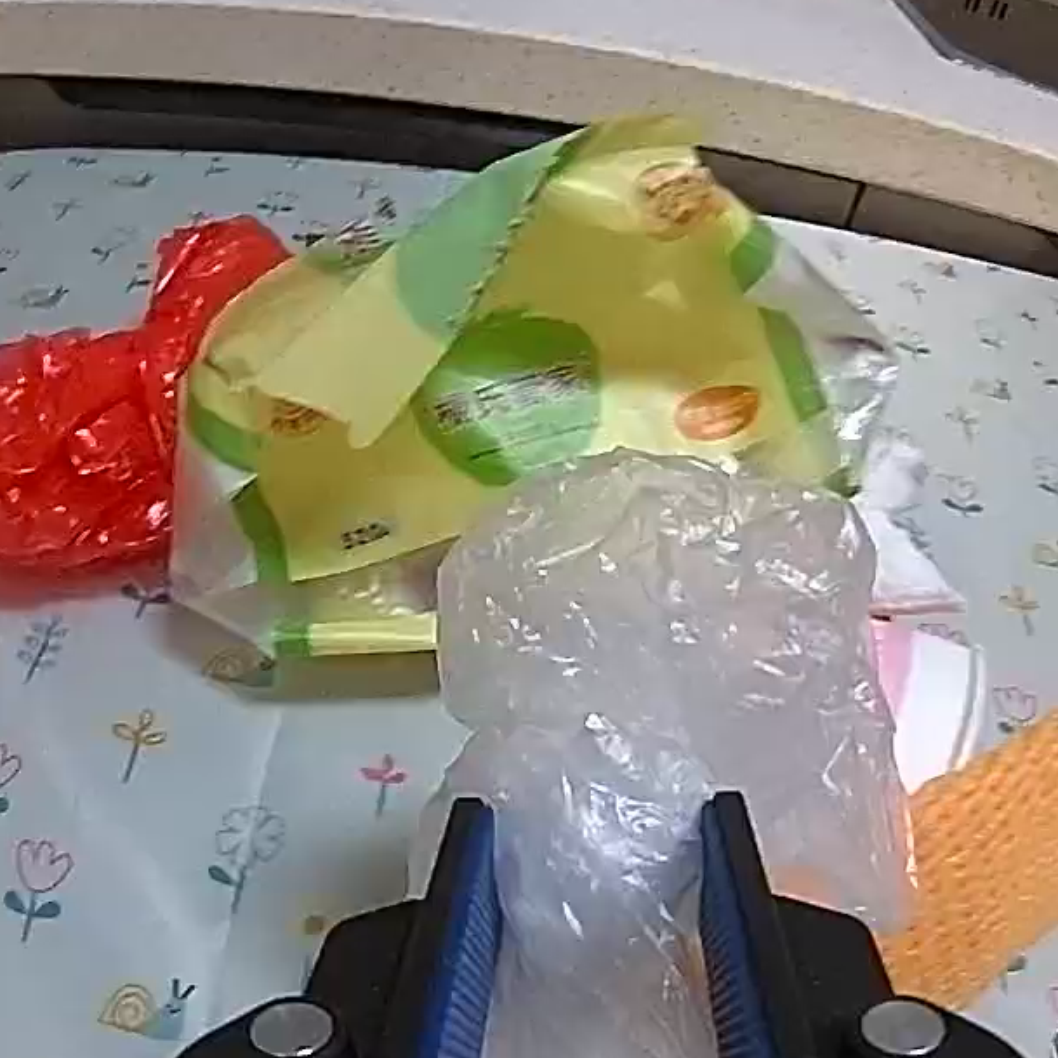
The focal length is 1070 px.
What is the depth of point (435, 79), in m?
0.445
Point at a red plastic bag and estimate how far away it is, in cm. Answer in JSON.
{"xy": [46, 450], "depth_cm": 25.2}
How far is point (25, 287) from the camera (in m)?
0.365
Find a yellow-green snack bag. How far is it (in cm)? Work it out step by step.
Position in the image: (586, 301)
Edge pixels: (177, 513), (814, 271)
Size in the image = √((814 - 177)² + (513 - 271)²) = 681 px
Actual size ≈ 15.8 cm
Distance from the camera = focal length · actual size / size in the image = 1070 · 15.8 / 681 = 24.8 cm
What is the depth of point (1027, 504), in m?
0.379
